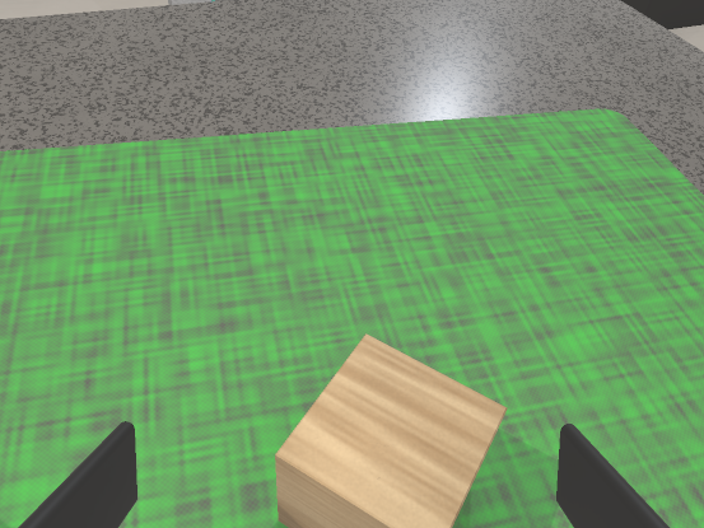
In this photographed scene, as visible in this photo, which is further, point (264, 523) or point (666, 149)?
point (666, 149)

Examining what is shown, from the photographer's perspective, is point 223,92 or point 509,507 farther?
point 223,92

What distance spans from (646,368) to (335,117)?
176 mm

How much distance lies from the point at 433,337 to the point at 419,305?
14 mm

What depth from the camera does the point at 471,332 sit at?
198 mm

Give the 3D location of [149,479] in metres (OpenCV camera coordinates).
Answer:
(-0.054, 0.057, 0.156)

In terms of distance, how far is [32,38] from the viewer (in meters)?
0.315

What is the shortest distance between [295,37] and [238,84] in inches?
2.46

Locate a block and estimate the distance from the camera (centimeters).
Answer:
[383, 461], 12.4 centimeters

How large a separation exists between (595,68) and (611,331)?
0.205 m

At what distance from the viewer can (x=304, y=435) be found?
0.127 m

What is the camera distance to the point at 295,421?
0.560 ft

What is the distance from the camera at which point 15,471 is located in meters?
0.155

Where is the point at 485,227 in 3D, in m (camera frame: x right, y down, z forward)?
(0.054, -0.015, 0.236)

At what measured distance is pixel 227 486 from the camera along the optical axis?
15.6 cm

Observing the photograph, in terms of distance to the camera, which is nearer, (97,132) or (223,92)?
(97,132)

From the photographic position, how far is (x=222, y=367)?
18.2cm

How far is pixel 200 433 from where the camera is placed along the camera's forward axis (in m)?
0.166
